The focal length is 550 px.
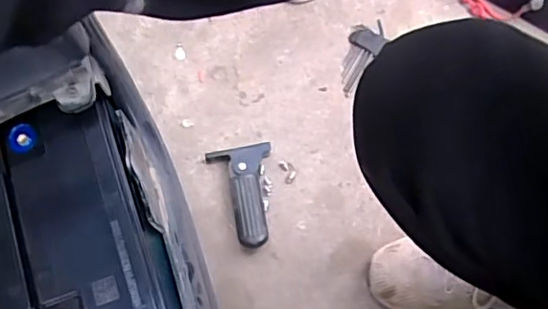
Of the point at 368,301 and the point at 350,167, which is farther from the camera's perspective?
the point at 350,167

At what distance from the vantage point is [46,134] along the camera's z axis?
1.293 feet

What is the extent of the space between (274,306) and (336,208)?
0.154 m

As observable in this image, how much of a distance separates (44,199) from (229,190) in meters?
0.354

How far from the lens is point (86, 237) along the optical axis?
35.4 cm

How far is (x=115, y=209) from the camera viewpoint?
0.361 metres

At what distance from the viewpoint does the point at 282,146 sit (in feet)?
2.479

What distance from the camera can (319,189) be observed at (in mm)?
738

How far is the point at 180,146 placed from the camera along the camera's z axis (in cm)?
74.9

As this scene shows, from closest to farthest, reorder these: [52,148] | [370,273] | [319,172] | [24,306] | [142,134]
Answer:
[24,306] → [52,148] → [142,134] → [370,273] → [319,172]

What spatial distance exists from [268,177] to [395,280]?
0.209m

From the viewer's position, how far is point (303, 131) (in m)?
0.770

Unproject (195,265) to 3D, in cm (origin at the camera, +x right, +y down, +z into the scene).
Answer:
(-5.8, 8.1, 39.9)

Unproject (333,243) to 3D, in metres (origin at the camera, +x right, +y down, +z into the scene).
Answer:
(0.076, 0.114, 0.710)

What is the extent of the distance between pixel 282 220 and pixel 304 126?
0.461 feet

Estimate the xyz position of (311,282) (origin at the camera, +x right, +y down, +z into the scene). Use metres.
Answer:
(0.046, 0.159, 0.685)

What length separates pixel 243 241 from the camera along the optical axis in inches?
26.83

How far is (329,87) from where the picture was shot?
0.802 metres

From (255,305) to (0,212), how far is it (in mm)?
369

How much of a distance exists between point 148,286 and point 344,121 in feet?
1.596

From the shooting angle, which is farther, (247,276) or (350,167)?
(350,167)

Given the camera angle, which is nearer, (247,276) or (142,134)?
(142,134)

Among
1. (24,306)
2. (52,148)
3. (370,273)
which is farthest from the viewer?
(370,273)
